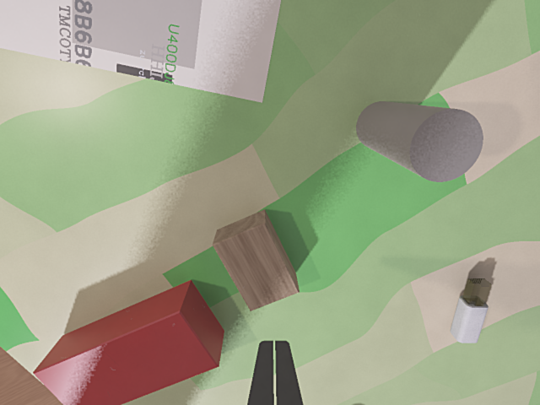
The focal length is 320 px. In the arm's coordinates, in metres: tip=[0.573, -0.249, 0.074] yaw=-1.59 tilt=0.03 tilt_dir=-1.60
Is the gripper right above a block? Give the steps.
Block: pixel (256, 261)
Going straight down, the gripper lands at: (269, 255)
Gap right in the image ≈ -0.008 m
Gap up in the image ≈ -0.003 m
Image right, in the arm's axes = (cos(yaw), sin(yaw)) = (cos(-1.59), sin(-1.59)) = (-0.019, -1.000)
Image up, in the arm's axes = (-sin(yaw), cos(yaw)) = (1.000, -0.019)
Move = gap right * image right + gap up * image up = -0.008 * (-0.019, -1.000) + (-0.003) * (1.000, -0.019) = (-0.003, 0.008) m
New position = tip + move = (0.573, -0.249) + (-0.003, 0.008) = (0.570, -0.241) m
Distance to move = sqrt((-0.003)^2 + 0.008^2) = 0.009 m
Lined up (within 0.02 m)? 0.009 < 0.02, so yes
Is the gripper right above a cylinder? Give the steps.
Cylinder: pixel (423, 137)
Going straight down, the gripper lands at: (269, 255)
Gap right in the image ≈ 0.053 m
Gap up in the image ≈ 0.069 m
Image right, in the arm's axes = (cos(yaw), sin(yaw)) = (cos(-1.59), sin(-1.59)) = (-0.019, -1.000)
Image up, in the arm's axes = (-sin(yaw), cos(yaw)) = (1.000, -0.019)
Move = gap right * image right + gap up * image up = 0.053 * (-0.019, -1.000) + 0.069 * (1.000, -0.019) = (0.068, -0.054) m
New position = tip + move = (0.573, -0.249) + (0.068, -0.054) = (0.641, -0.303) m
Distance to move = sqrt(0.068^2 + (-0.054)^2) = 0.087 m
Lined up (within 0.02 m)? 0.087 >= 0.02, so no
